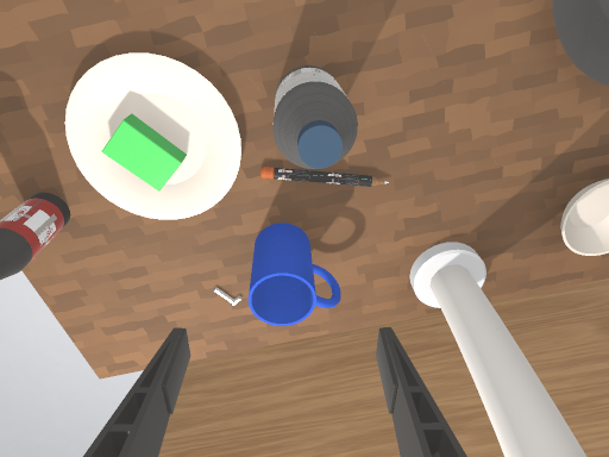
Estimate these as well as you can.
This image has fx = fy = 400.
Need depth of the bottle at (314, 118) from the camera. Round it.
About 28 cm.

Please tell me whether the block at (144, 151) or the mug at (286, 293) is farther from the camera.
The mug.

Please tell me the depth of the surface at (76, 88) as seen from the camera. Round it.
About 36 cm.

Which sits in front relative to the camera, the marker at (320, 176) or the hex key at (227, 296)?
The marker.

Distance of the bottle at (314, 118) relative to the block at (144, 151)? Round it.
About 19 cm.

From where the camera stands, is the bowl at (588, 220) or the plate at (167, 112) closer?
The plate.

Quick one: depth of the surface at (140, 23)? Round it.
About 35 cm.

camera to the surface at (93, 10) distance pls
Round it.
About 35 cm.

